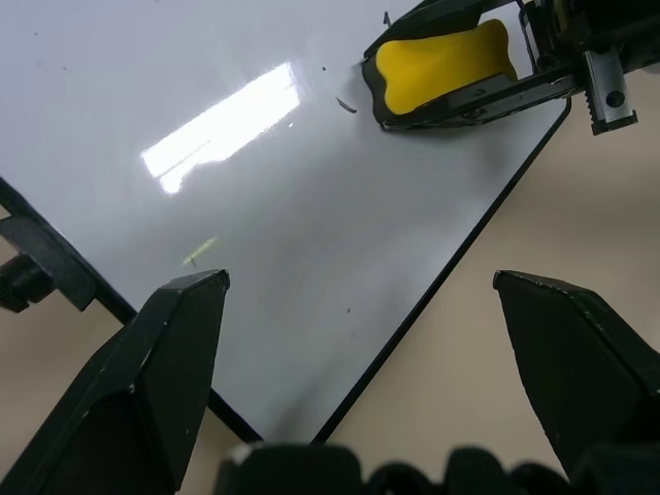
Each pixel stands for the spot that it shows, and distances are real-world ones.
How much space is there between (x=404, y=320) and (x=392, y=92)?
0.095 metres

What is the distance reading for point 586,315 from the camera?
0.232 ft

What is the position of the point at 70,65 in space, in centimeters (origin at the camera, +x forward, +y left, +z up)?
(11.8, 7.6, 5.4)

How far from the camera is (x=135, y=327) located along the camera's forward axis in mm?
68

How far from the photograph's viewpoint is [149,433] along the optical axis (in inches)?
2.41

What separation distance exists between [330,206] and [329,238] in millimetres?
13

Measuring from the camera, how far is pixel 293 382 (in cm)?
14.2

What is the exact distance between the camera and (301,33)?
0.543 ft

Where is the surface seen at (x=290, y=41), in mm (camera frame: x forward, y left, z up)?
(162, 16, 84)

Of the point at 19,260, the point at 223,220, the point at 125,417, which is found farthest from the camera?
the point at 223,220

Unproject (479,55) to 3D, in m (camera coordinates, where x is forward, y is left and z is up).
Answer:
(0.167, -0.062, 0.081)

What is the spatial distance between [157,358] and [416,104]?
141 millimetres

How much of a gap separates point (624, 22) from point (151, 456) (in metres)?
0.180

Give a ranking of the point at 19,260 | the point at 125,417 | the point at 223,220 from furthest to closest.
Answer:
the point at 223,220 > the point at 19,260 > the point at 125,417

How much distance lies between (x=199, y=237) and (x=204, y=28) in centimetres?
7.5

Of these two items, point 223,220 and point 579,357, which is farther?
point 223,220

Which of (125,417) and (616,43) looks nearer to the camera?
(125,417)

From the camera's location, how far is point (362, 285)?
16.3cm

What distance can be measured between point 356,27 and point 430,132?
5.8 cm

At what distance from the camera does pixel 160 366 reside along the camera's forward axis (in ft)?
0.210

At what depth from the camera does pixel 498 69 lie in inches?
6.60

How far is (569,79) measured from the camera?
160 mm

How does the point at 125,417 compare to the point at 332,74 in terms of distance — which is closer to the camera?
the point at 125,417
